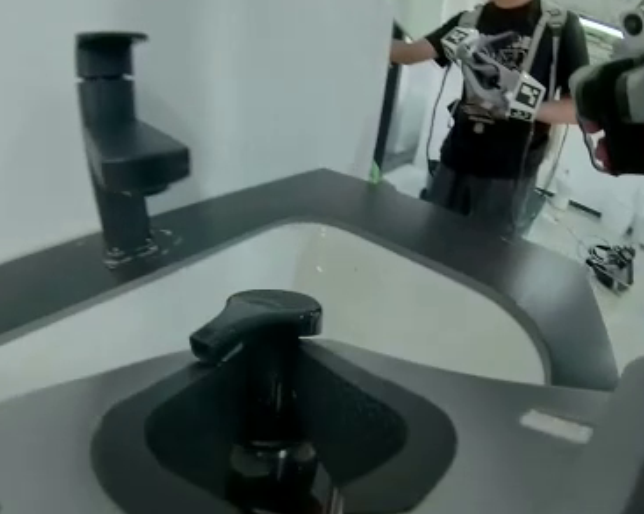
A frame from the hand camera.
The range from the camera to pixel [300, 202] is 33 cm.
The z-distance from the camera to pixel [190, 97] is 23 cm.
Seen from the camera, pixel [364, 72] lies at a depth of 49 cm.
Pixel [190, 97] and pixel [171, 334] sit about 25 cm from each other.
As the crow flies, pixel [255, 109] to pixel [65, 32] is 24 cm.
The camera is separated from pixel [497, 221] by 74 cm.
A string stretched from pixel [497, 221] to pixel [300, 202] would measure 68 cm.
For pixel [255, 109] versus pixel [65, 32], closer to the camera is pixel [65, 32].
